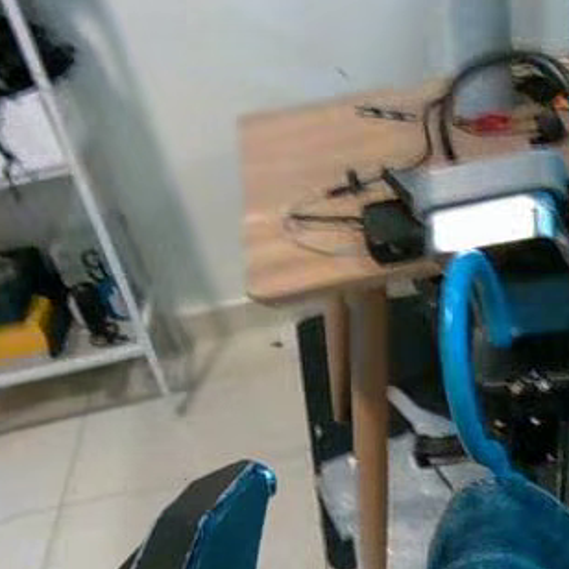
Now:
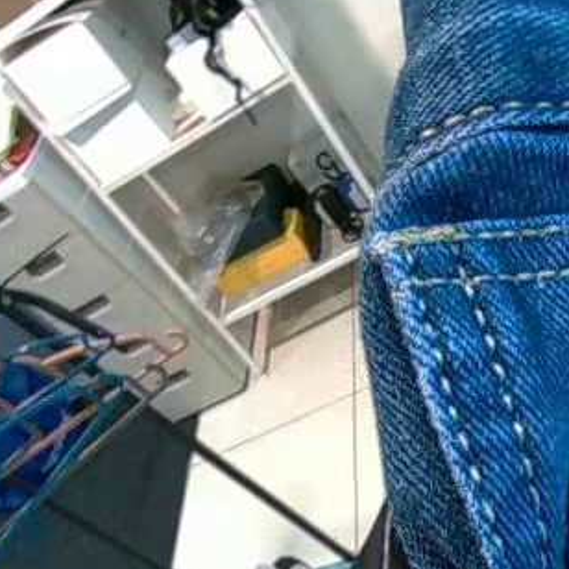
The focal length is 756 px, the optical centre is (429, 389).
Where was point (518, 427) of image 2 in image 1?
moved
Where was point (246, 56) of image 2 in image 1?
[27, 134]
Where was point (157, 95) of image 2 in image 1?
out of view
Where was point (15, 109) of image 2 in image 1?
out of view
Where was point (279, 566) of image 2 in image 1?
out of view
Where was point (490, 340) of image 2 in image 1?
moved
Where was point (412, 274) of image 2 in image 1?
moved
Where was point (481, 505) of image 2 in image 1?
moved
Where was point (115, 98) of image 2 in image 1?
out of view
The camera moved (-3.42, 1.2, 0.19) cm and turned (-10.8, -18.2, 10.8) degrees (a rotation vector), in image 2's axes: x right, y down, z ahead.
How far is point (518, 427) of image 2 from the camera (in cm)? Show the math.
Same point in image 1: it moved, so can't triangulate
Estimated depth ≈ 7.2 cm
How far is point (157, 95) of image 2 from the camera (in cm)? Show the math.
Same point in image 1: out of view, so can't triangulate
Estimated depth ≈ 158.4 cm
